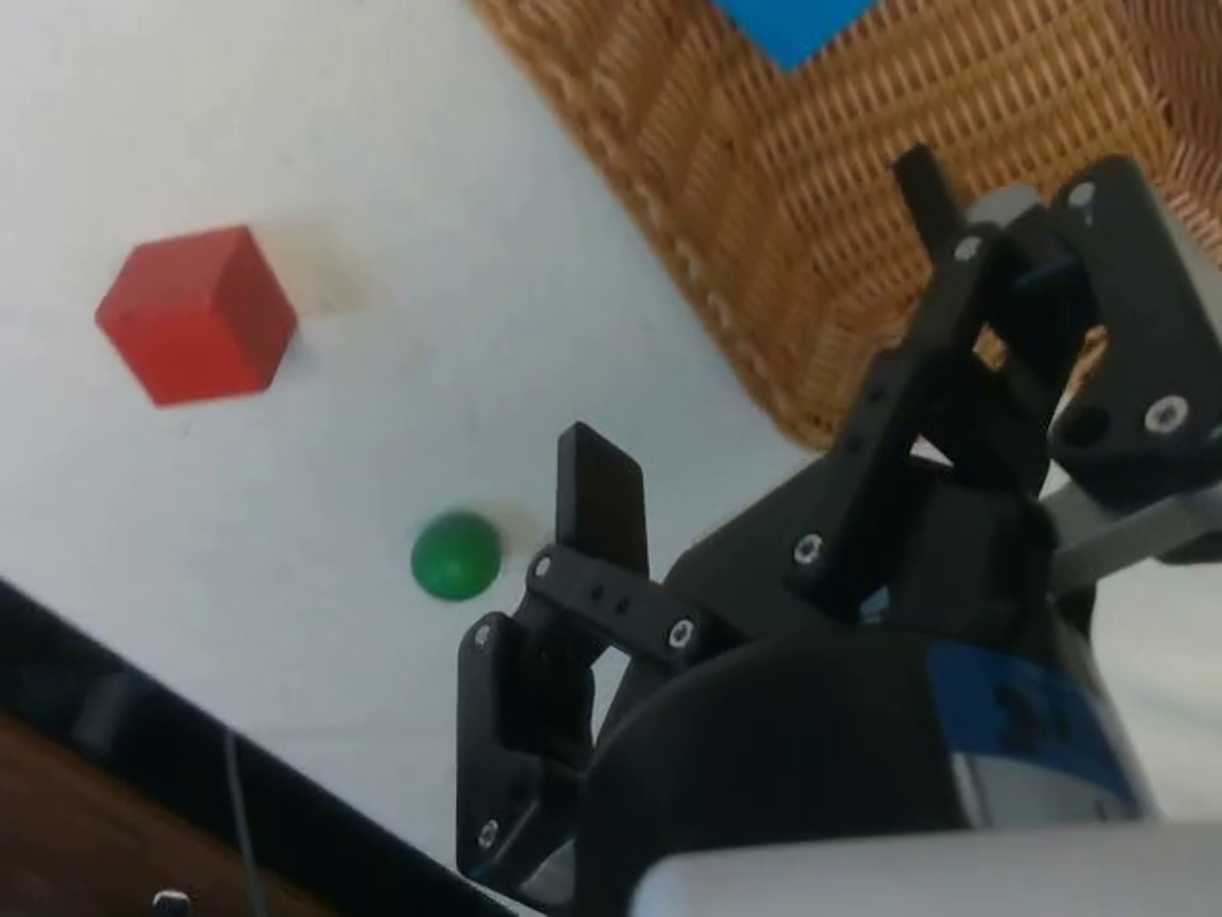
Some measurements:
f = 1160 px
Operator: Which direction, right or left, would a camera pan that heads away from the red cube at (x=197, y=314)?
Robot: Right.
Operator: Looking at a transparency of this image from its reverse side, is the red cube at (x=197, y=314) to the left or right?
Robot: Right.
